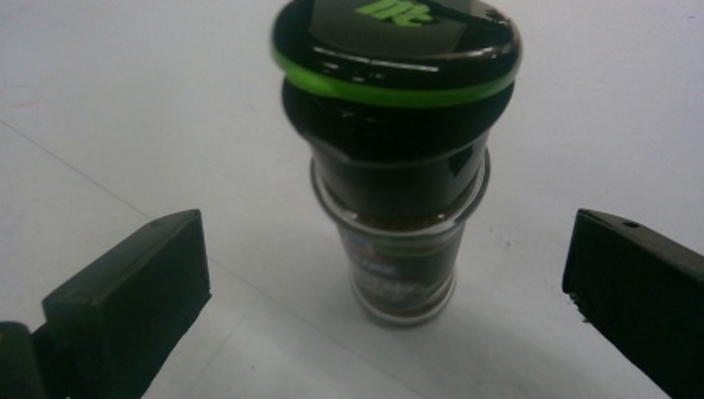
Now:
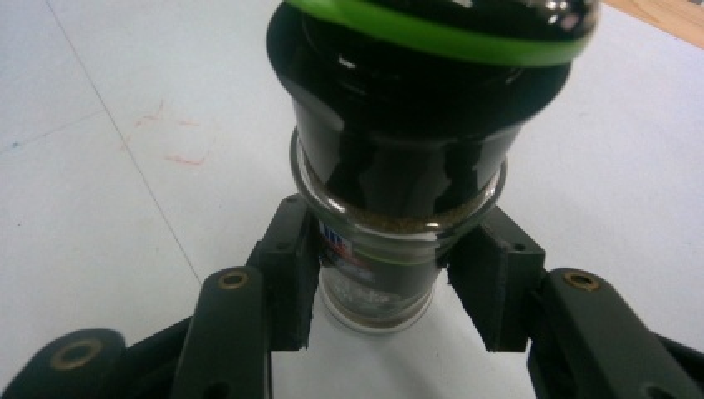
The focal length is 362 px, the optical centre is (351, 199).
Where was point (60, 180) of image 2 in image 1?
out of view
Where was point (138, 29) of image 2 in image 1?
out of view
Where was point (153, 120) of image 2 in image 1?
out of view
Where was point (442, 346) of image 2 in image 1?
[180, 127]
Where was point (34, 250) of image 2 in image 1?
out of view
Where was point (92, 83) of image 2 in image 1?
out of view
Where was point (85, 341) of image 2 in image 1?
on the gripper
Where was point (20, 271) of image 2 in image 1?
out of view
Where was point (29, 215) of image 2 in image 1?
out of view
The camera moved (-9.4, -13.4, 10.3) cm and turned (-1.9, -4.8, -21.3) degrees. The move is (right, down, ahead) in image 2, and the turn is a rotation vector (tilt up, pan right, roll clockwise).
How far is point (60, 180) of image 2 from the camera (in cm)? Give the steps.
Same point in image 1: out of view, so can't triangulate
Depth by eye ~ 16.1 cm
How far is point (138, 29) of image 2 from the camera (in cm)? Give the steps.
Same point in image 1: out of view, so can't triangulate
Depth by eye ~ 22.1 cm
